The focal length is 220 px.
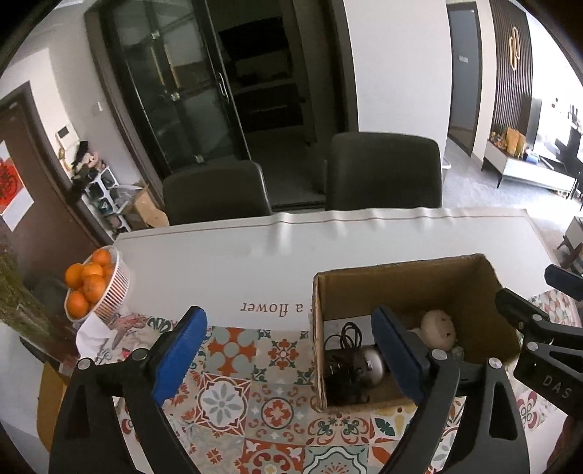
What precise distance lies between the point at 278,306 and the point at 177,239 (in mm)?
378

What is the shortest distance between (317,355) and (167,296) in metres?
0.413

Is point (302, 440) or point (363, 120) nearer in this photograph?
point (302, 440)

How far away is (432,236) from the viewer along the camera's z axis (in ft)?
1.446

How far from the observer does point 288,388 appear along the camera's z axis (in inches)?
11.84

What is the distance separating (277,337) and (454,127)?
12.944ft

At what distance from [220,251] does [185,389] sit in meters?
0.326

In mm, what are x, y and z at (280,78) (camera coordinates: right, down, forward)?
(-112, -2293, 2402)

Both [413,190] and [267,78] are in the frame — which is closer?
[413,190]

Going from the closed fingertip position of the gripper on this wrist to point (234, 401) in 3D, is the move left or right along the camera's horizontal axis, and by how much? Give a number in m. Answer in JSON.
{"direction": "left", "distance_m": 0.088}

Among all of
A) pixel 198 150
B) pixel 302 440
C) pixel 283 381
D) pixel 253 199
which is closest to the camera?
pixel 302 440

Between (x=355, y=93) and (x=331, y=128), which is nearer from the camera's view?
(x=355, y=93)

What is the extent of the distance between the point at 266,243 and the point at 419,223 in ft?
1.231

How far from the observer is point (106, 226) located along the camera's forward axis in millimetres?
1569

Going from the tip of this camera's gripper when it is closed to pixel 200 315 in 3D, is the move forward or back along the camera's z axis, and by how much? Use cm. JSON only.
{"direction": "back", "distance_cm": 2.5}

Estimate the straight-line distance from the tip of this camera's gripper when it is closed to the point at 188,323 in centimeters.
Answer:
6.0

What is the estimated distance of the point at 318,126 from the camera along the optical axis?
4.426ft

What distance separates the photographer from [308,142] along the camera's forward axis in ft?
4.906

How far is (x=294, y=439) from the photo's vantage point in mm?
242

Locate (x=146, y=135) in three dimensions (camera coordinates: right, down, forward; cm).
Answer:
(-107.2, -84.7, 128.1)

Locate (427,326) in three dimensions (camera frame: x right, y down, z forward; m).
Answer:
(0.203, 0.116, 0.269)

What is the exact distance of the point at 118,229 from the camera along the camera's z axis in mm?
1581

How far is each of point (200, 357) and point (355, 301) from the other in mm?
293

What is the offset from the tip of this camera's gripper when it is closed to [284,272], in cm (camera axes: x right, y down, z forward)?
(-1.0, 1.6, 32.3)

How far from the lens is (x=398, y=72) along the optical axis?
812 mm

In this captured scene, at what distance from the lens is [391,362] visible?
82 millimetres

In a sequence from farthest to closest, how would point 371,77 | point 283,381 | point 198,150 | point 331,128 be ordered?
1. point 198,150
2. point 331,128
3. point 371,77
4. point 283,381
